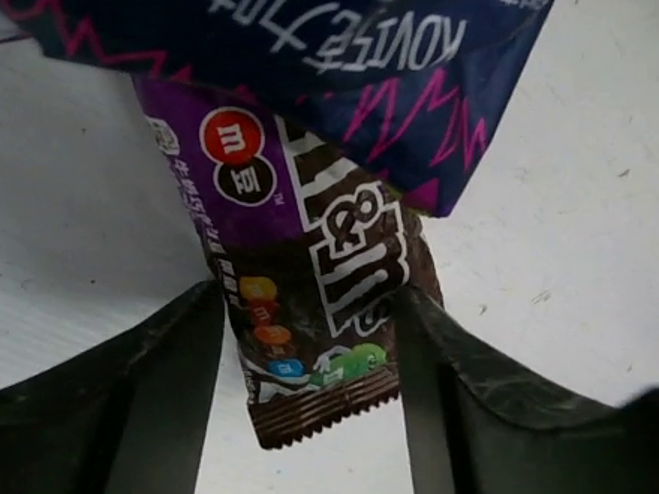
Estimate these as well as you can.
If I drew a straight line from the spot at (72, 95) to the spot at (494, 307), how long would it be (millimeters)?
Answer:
130mm.
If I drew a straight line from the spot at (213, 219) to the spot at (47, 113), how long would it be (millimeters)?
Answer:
39mm.
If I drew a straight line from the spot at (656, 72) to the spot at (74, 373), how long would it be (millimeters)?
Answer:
144mm.
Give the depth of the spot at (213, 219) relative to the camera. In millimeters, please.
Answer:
119mm.
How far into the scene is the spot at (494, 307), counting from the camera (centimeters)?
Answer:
18.0cm.
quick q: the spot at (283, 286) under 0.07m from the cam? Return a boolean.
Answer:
False
